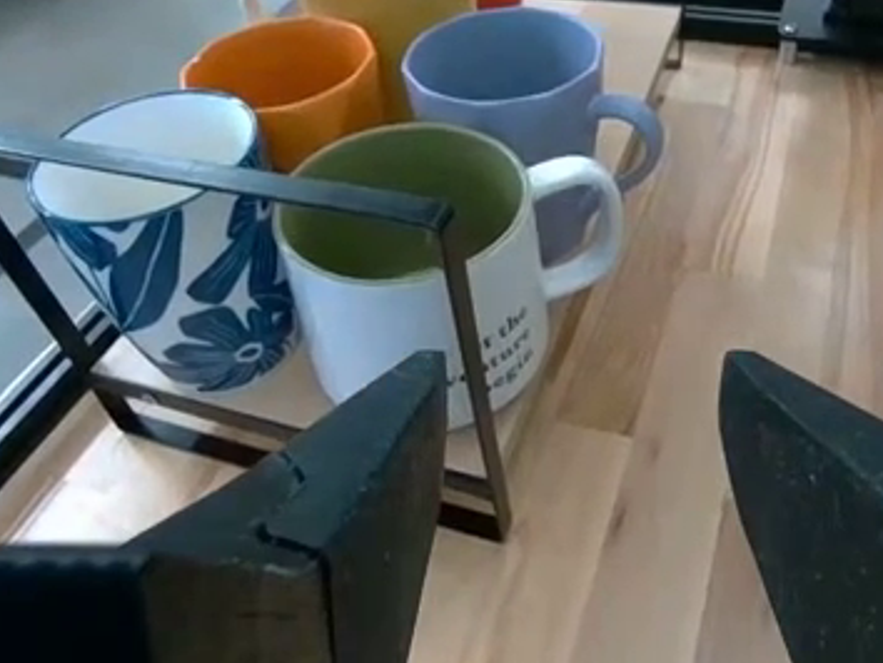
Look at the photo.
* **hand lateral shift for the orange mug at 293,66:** 4.9 in left
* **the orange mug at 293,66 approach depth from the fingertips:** 12.0 in
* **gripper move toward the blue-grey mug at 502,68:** 0.8 in left, then 0.2 in up, then 11.7 in forward
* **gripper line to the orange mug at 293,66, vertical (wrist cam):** 0.2 in up
